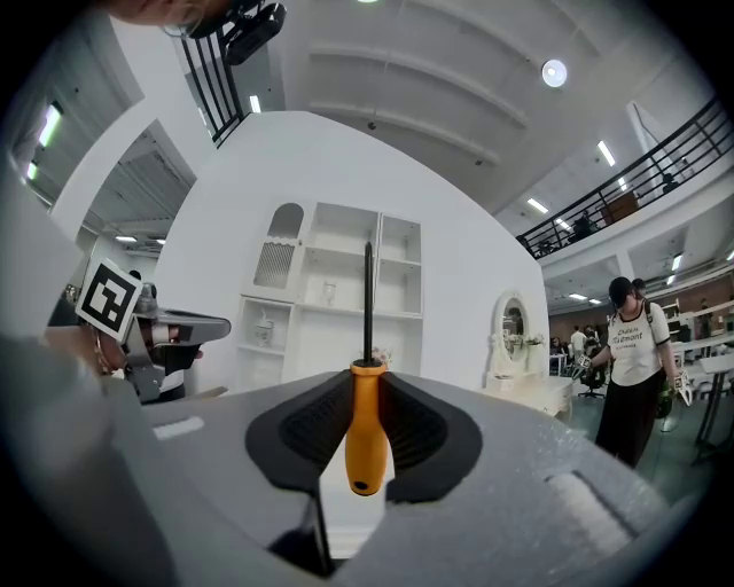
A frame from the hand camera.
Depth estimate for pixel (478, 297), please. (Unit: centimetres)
I'd estimate 127.8 cm.
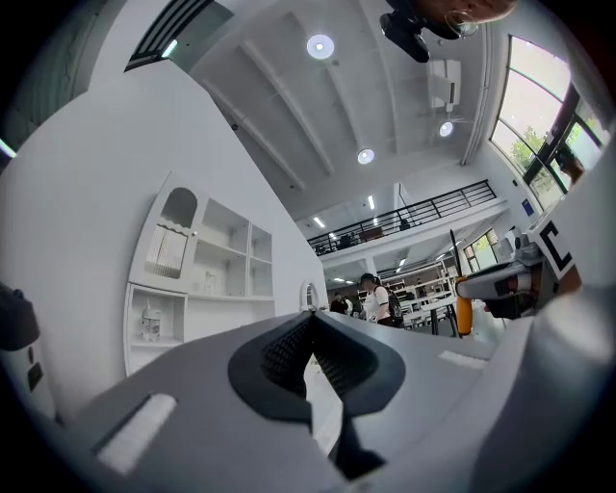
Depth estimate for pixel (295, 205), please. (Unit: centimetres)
I'd estimate 608.5 cm.
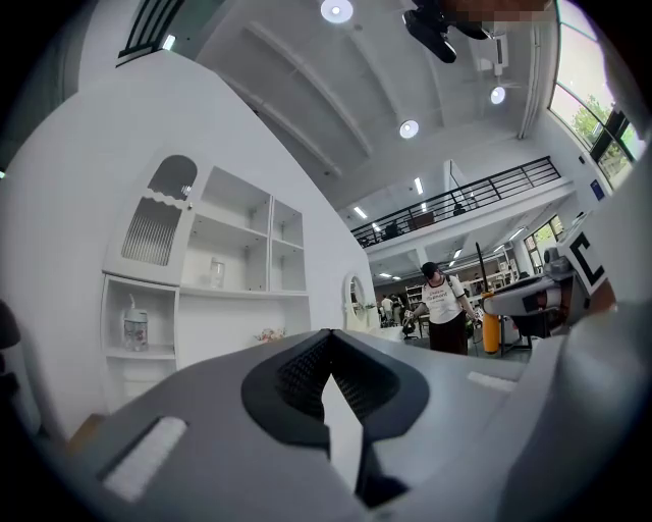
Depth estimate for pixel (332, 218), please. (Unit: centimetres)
I'd estimate 206.4 cm.
